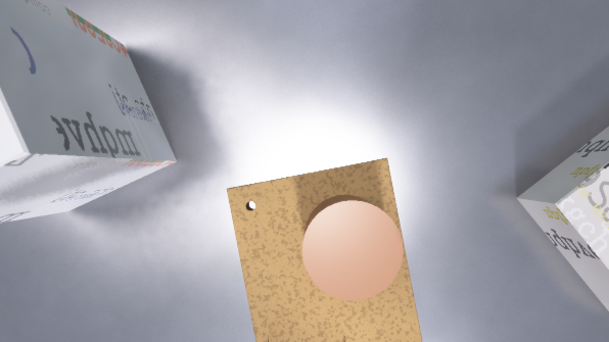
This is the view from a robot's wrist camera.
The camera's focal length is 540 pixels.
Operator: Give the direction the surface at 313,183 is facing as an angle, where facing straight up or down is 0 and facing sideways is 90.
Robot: around 0 degrees
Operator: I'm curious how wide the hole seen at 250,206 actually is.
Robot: around 0.4cm
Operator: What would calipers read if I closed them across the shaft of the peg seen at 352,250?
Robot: around 3.8cm
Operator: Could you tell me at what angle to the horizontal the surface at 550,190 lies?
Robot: around 90 degrees
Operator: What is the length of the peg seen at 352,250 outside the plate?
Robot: around 4.5cm
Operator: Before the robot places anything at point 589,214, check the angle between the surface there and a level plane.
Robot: around 0 degrees
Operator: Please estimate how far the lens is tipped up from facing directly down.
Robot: around 1 degree
